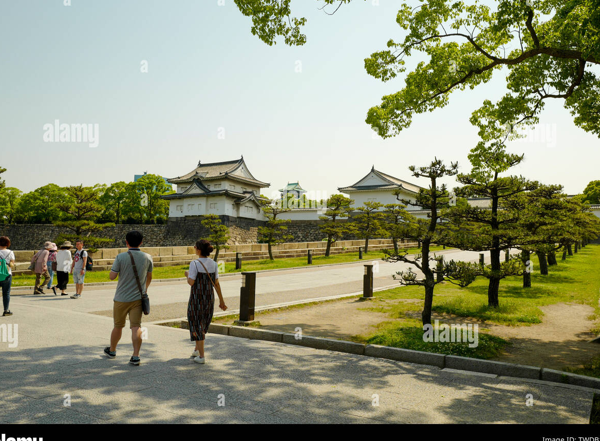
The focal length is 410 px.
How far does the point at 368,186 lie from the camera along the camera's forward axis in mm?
49251

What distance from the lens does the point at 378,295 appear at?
12.9 m

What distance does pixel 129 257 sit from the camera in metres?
5.36

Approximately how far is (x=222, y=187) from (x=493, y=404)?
43962 millimetres

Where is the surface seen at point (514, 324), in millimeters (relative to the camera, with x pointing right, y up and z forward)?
(4454, -2158, 8546)

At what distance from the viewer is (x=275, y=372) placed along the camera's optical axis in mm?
5164

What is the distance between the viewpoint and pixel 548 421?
3725 mm

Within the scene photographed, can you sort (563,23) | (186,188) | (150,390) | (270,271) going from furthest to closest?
(186,188) > (270,271) > (563,23) > (150,390)

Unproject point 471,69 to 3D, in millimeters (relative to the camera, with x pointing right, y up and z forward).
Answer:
(3705, 3255, 8924)

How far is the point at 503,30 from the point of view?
842cm

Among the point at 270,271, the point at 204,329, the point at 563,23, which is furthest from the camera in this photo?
the point at 270,271

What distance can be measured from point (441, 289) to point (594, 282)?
20.7 feet

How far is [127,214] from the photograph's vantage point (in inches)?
1956

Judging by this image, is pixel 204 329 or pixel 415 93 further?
pixel 415 93

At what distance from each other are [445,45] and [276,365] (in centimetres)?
773

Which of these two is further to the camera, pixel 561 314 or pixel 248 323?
pixel 561 314

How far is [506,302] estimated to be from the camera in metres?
10.7

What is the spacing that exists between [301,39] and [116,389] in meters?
7.32

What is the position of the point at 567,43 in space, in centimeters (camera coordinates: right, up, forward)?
(482, 319, 746)

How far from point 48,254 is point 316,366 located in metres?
11.3

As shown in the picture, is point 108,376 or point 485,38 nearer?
point 108,376

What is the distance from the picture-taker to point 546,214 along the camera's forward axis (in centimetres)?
1431

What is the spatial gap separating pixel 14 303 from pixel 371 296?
9.76 m
